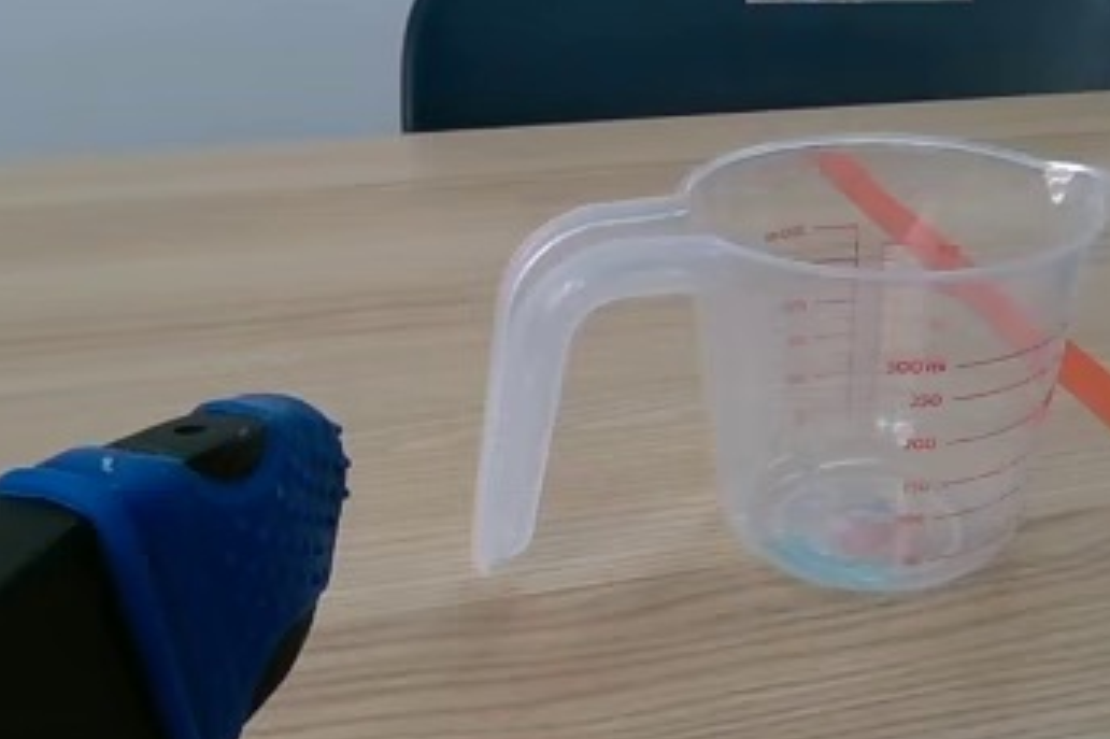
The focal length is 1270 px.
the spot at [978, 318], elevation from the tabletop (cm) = 7.7
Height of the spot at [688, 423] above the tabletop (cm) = 0.0
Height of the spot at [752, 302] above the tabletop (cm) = 7.8
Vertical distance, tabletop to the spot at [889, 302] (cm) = 8.2
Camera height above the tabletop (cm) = 17.6
